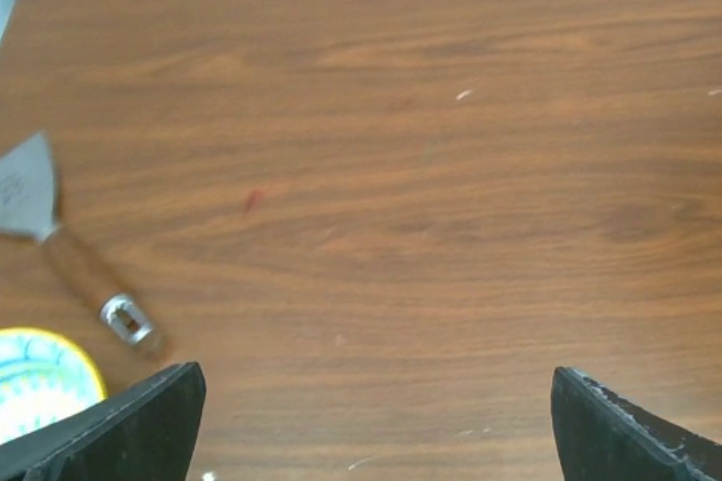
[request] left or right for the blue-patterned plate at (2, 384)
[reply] Left
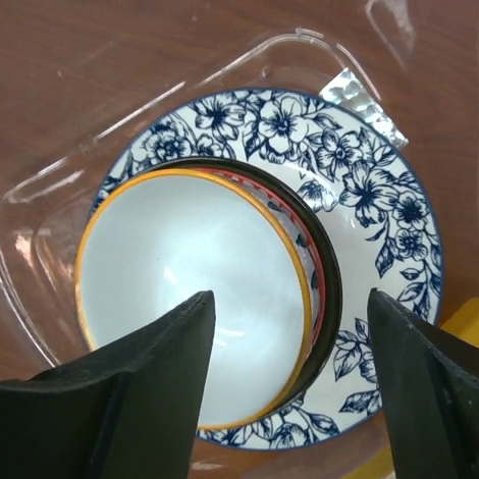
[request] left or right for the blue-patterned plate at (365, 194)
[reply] Right
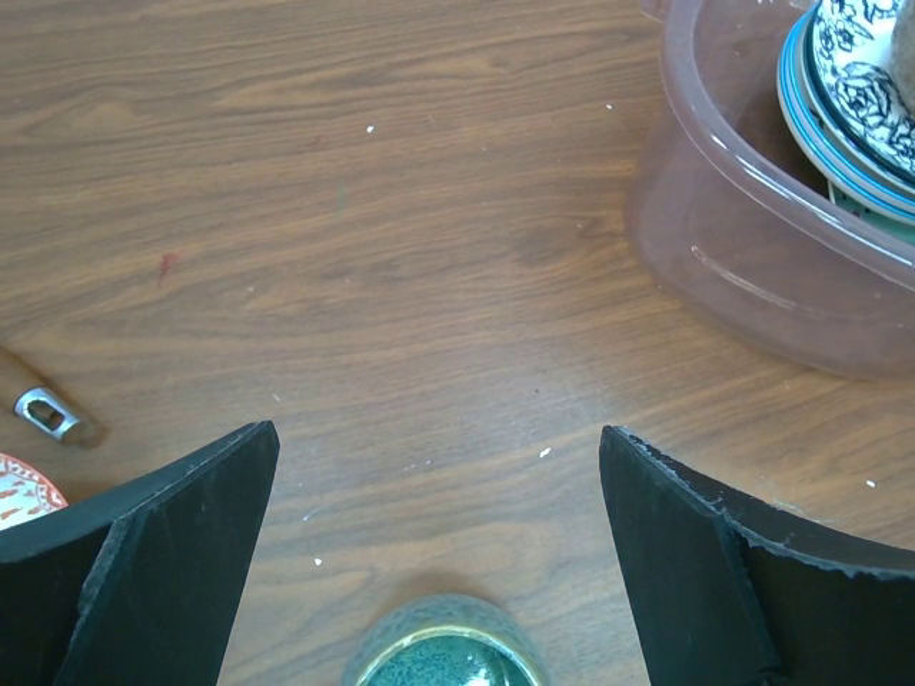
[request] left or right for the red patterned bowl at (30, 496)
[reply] Left
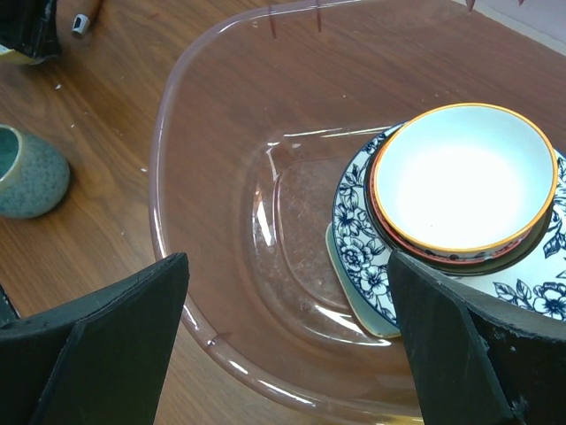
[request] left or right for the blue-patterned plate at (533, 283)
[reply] Right
